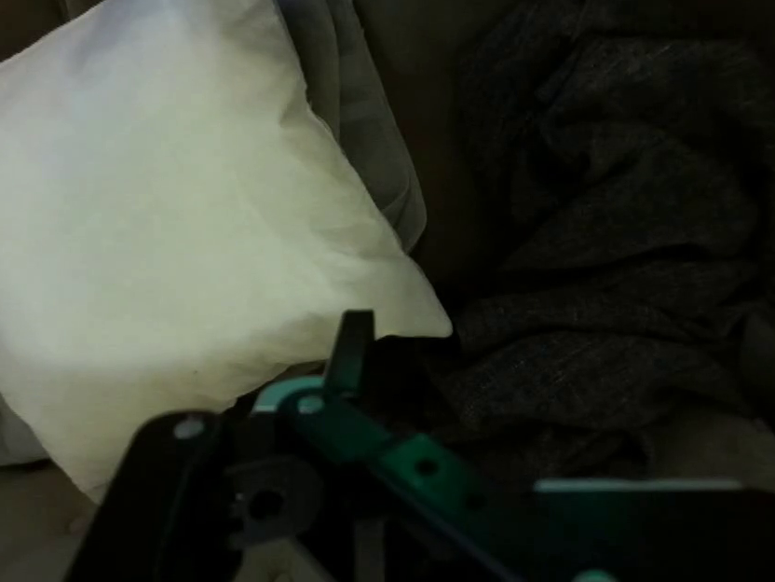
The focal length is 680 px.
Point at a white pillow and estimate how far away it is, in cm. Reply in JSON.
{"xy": [141, 200], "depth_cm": 54.7}
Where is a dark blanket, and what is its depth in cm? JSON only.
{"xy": [625, 218], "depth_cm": 69.2}
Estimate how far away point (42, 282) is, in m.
0.566
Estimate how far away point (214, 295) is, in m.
0.570
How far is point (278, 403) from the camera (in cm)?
11.6
